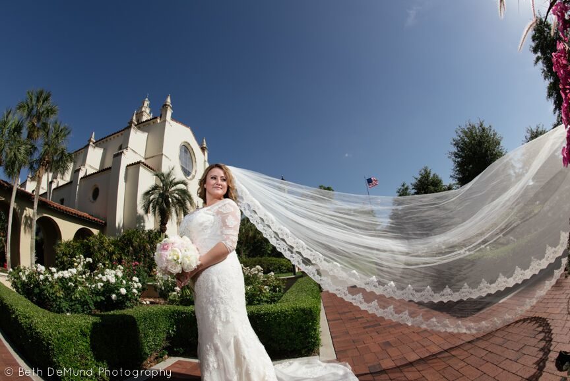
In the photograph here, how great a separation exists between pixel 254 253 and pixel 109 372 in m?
42.4

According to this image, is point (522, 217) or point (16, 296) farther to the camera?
point (16, 296)

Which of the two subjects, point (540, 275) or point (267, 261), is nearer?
point (540, 275)

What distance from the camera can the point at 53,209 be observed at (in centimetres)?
1723

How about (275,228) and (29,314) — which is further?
(29,314)

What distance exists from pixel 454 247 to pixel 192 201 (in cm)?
2239

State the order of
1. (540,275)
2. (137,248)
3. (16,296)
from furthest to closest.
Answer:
(137,248)
(16,296)
(540,275)

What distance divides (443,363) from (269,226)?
2800 millimetres

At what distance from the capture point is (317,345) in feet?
14.3

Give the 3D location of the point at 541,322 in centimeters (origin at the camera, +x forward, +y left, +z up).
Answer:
(318, -316, -162)

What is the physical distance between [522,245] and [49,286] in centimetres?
829

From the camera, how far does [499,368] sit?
2822 mm

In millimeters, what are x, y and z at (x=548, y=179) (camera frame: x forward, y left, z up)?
(2455, -2503, 100)

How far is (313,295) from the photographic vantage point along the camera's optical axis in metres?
5.64

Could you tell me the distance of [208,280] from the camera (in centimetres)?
220

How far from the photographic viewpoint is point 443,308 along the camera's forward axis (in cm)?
274

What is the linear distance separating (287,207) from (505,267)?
2290mm

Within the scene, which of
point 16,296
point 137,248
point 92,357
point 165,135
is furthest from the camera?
point 165,135

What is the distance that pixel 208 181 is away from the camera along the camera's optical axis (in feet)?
8.68

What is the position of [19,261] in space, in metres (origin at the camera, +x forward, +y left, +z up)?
(14.95, 15.36, -4.08)

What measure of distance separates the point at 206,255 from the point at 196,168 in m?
30.5

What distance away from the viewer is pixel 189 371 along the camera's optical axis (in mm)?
3752

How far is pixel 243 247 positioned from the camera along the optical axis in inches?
1348
